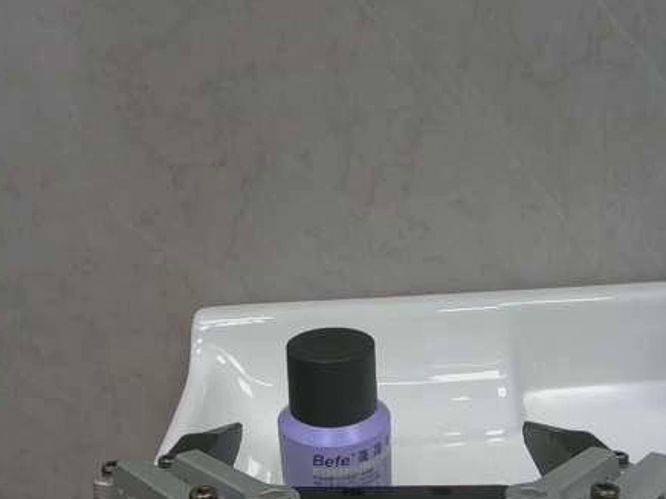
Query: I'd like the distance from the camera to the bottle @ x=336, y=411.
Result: The camera's distance to the bottle @ x=336, y=411 comes out to 216 millimeters.
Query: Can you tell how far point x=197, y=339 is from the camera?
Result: The range from the camera to point x=197, y=339 is 395 millimeters.
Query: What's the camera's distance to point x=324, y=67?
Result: The photo places point x=324, y=67 at a depth of 387 millimeters.
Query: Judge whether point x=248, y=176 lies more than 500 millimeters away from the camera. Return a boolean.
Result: False
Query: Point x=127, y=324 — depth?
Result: From the viewpoint of this photo, point x=127, y=324 is 428 millimeters away.
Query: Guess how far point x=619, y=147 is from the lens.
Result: In this image, the depth of point x=619, y=147 is roughly 407 millimeters.
